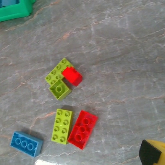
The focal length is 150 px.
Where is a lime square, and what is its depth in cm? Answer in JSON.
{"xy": [60, 89], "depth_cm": 31.0}
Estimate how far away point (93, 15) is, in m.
0.33
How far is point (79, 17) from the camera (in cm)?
33.7
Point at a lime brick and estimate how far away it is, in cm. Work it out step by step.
Location: (62, 126)
Edges: (59, 143), (65, 110)
Apparent size = √((65 - 59)² + (143 - 110)²) = 34 px
Physical size ≈ 6.3 cm
Distance from the camera = focal length × physical size / apparent size = 150 × 6.3 / 34 = 27.8 cm
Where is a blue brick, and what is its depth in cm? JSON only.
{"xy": [26, 144], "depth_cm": 30.3}
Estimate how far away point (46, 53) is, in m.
0.35
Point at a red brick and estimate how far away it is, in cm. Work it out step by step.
Location: (83, 129)
Edges: (75, 145), (90, 113)
Apparent size = √((90 - 75)² + (145 - 113)²) = 35 px
Physical size ≈ 6.4 cm
Distance from the camera = focal length × physical size / apparent size = 150 × 6.4 / 35 = 27.4 cm
